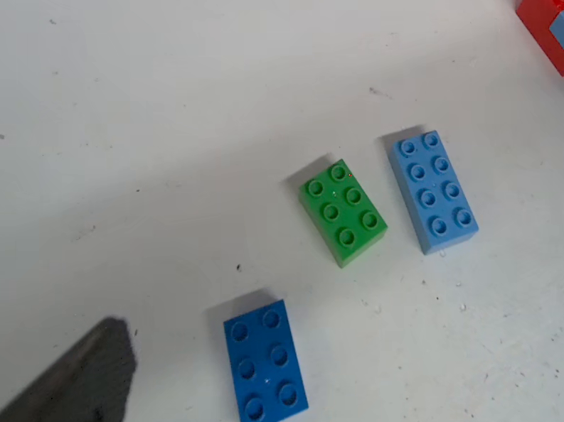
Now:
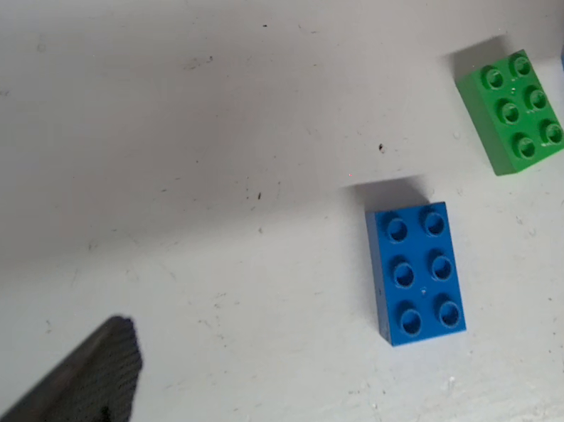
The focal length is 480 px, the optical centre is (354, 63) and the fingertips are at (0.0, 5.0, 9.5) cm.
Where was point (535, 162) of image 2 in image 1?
[362, 248]
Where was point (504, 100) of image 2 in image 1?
[326, 203]
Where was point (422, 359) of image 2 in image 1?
out of view
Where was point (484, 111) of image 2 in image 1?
[316, 216]
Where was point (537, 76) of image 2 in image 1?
[355, 177]
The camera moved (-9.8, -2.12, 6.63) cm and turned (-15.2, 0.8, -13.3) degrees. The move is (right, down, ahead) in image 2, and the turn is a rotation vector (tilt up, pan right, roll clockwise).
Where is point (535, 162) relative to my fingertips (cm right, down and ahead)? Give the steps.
Same point in image 1: (362, 248)
Lens distortion: small
Without the rotation = (362, 248) rotated by (15.2, -0.8, 13.3) degrees = (329, 110)
Parallax in x = 329 - 535 = -206 px
Pixels from centre = 329 - 354 = -25 px
Depth = (focal length * move right - pixels from centre * move ahead) / parallax = (480 * (-9.8) - (-25) * 6.63) / (-206) = (-4704 - (-165.75)) / (-206) = -4538.25 / (-206) = 22.0 cm
Right of the camera ~ 8.3 cm
Down from the camera ~ 4.3 cm
Offset = (right, down, depth) - fingertips = (8.3, 4.3, 22.0) - (0.0, 5.0, 9.5) = (8.3, -0.7, 12.5) cm
Between the fingers? no
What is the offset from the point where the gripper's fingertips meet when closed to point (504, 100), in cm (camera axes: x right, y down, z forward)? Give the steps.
Same point in image 1: (326, 203)
Lens distortion: small
Without the rotation = (326, 203) rotated by (15.2, -0.8, 13.3) degrees = (305, 63)
Parallax in x = 305 - 504 = -199 px
Pixels from centre = 305 - 354 = -49 px
Depth = (focal length * move right - pixels from centre * move ahead) / parallax = (480 * (-9.8) - (-49) * 6.63) / (-199) = (-4704 - (-324.87)) / (-199) = -4379.13 / (-199) = 22.0 cm
Right of the camera = (x - centre x) * depth / focal length = (504 - 354) * 22.0 / 480 = 6.9 cm
Down from the camera = (y - centre y) * depth / focal length = (100 - 63) * 22.0 / 480 = 1.7 cm
Offset = (right, down, depth) - fingertips = (6.9, 1.7, 22.0) - (0.0, 5.0, 9.5) = (6.9, -3.3, 12.5) cm
Between the fingers? no
